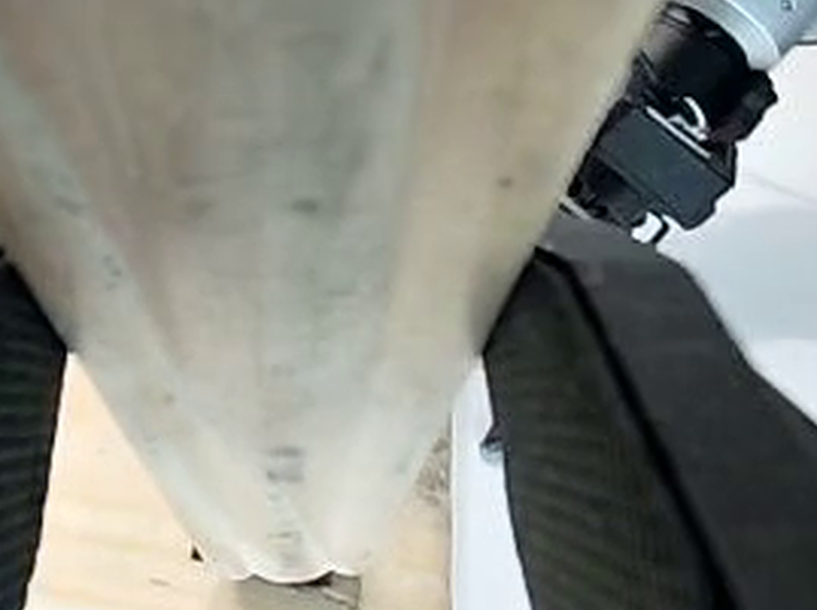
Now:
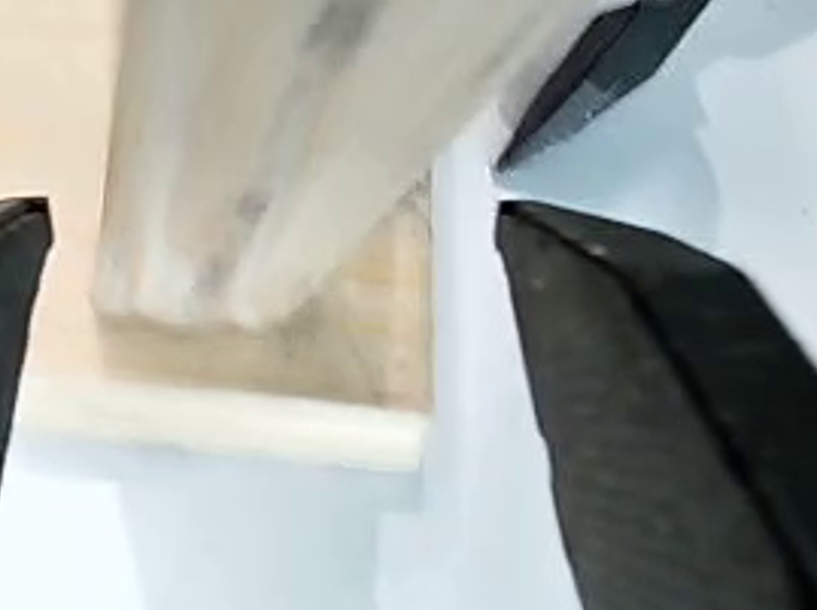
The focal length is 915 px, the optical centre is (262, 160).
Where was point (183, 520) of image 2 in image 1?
out of view
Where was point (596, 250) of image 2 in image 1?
on the gripper
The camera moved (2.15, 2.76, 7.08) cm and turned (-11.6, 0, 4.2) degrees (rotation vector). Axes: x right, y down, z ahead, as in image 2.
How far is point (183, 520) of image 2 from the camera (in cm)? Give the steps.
In image 1: out of view, so can't triangulate
Depth ≈ 18.4 cm
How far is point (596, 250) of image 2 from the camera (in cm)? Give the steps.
In image 1: it moves with the camera, so can't triangulate
Depth ≈ 7.6 cm
